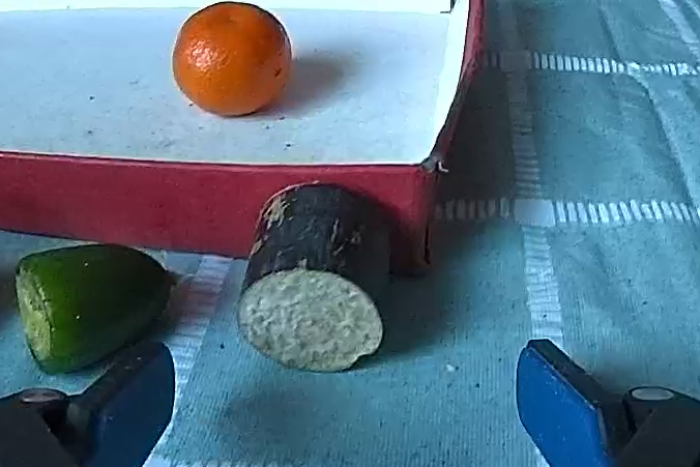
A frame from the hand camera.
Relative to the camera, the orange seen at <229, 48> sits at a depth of 27 centimeters.
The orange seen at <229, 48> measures 4 centimeters across.
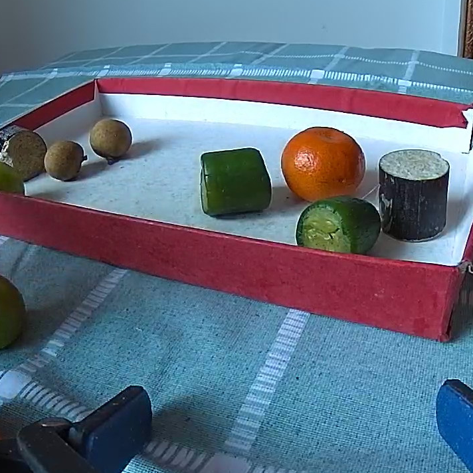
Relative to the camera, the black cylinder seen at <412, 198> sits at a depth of 22 centimeters.
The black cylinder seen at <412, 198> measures 3 centimeters across.
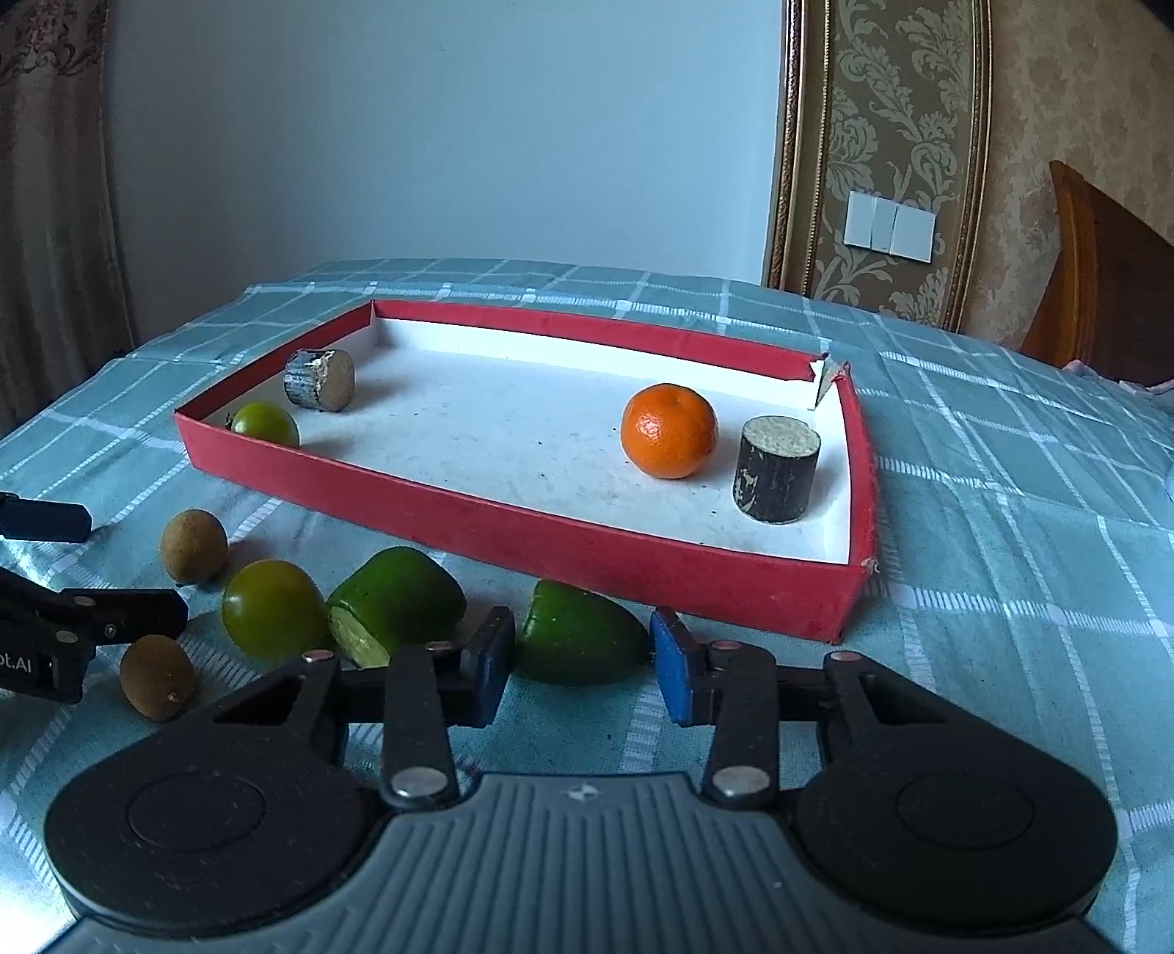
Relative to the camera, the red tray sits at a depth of 34 centimeters.
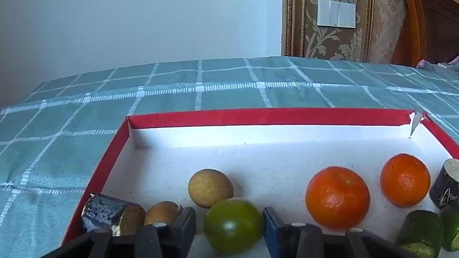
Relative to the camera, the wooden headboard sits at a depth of 89 centimeters.
